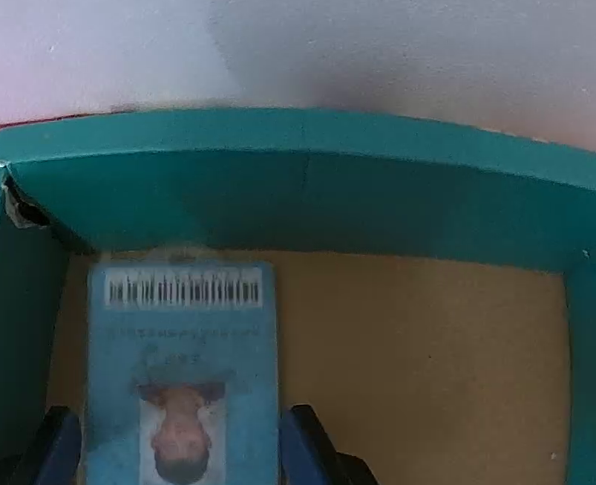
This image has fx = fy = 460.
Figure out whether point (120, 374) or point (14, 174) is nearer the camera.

point (14, 174)

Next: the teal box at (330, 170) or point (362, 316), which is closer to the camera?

the teal box at (330, 170)

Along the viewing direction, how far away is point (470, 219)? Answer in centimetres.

12.0 centimeters

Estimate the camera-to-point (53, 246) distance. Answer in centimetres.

12.2 centimeters

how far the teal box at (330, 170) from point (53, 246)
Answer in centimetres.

8.4 centimeters

